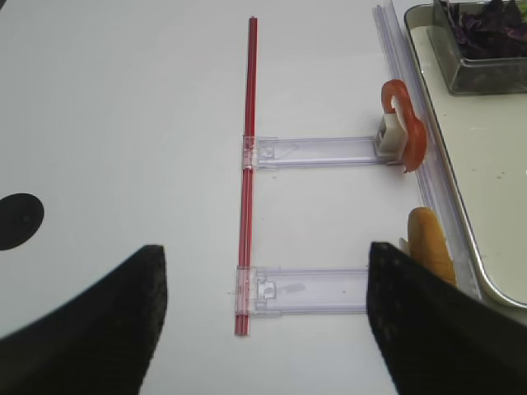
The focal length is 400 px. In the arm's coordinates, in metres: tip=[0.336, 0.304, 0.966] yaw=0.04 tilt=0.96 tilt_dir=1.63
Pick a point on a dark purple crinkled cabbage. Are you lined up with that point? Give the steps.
Dark purple crinkled cabbage: at (491, 33)
Going straight down, the gripper lands at: (270, 375)
Offset right in the image ~ 0.245 m
Offset up in the image ~ 0.329 m
Image right, in the arm's axes = (cos(yaw), sin(yaw)) = (cos(0.04), sin(0.04)) = (0.999, 0.040)
Image up, in the arm's axes = (-sin(yaw), cos(yaw)) = (-0.040, 0.999)
Move = offset right * image right + offset up * image up = 0.245 * (0.999, 0.040) + 0.329 * (-0.040, 0.999) = (0.232, 0.338) m
Goal = tip + move = (0.336, 0.304) + (0.232, 0.338) = (0.568, 0.642) m
Distance to move = sqrt(0.232**2 + 0.338**2) = 0.410 m
Lined up (within 0.02 m)? 0.410 >= 0.02, so no
